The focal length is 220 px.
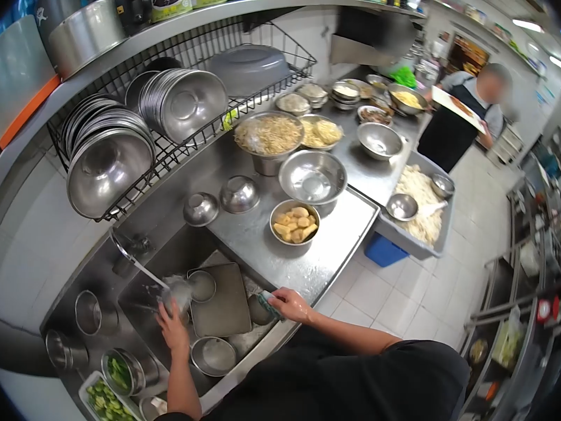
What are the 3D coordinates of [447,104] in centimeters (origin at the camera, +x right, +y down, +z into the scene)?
(96.9, -59.7, 84.3)

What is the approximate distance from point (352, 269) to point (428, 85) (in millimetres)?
1937

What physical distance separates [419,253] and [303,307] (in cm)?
68.9

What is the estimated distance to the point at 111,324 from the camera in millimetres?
553

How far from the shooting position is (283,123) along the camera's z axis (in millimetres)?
790

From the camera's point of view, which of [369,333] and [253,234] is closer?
[369,333]

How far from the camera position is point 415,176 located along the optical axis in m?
1.101

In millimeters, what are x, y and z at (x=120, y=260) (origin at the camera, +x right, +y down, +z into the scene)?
(-634, 206, 665)

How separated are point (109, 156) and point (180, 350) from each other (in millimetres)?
547

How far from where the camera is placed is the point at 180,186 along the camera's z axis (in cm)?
87.3

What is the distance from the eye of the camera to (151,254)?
72.1cm

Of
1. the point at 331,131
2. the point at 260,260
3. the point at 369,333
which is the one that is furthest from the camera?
the point at 331,131

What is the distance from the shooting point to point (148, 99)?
32.0 centimetres

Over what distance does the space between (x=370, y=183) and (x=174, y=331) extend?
3.086ft

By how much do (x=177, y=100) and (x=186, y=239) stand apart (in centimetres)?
68.0

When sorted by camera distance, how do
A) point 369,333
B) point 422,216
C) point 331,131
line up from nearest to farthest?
point 369,333 < point 331,131 < point 422,216

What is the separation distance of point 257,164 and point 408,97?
111.7cm

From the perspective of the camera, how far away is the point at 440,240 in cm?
87.6

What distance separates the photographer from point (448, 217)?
3.105 feet

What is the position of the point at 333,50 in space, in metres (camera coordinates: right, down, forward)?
(0.350, -1.029, 1.081)

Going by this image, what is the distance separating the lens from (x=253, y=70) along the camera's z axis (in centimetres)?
50.2
